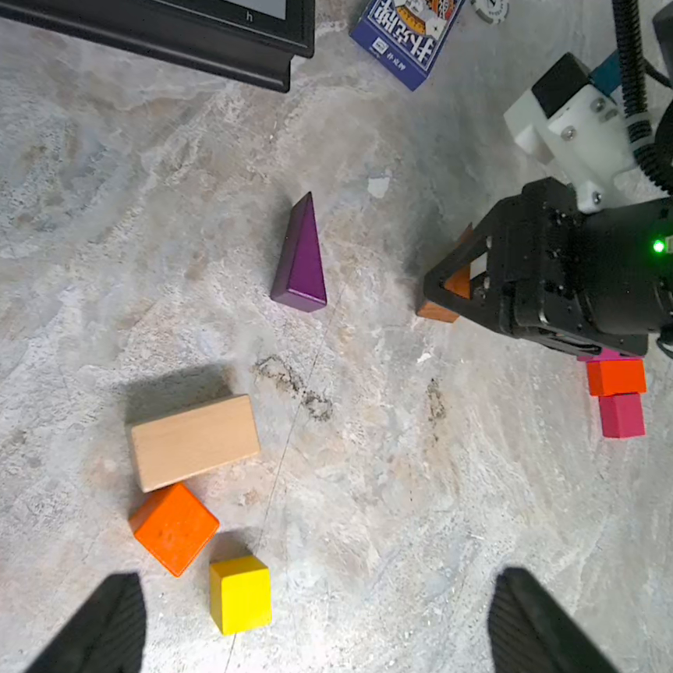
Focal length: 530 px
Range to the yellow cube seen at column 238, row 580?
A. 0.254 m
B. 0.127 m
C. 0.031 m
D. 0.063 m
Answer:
A
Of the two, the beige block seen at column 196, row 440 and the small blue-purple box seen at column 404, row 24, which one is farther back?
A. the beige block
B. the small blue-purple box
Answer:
B
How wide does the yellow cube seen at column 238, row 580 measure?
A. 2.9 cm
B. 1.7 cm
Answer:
A
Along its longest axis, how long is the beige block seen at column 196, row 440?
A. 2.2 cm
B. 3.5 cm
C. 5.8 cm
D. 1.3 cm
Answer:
C
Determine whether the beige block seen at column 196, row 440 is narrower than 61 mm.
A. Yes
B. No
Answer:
A
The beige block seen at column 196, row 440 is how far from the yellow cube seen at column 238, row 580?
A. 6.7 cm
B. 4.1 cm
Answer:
A
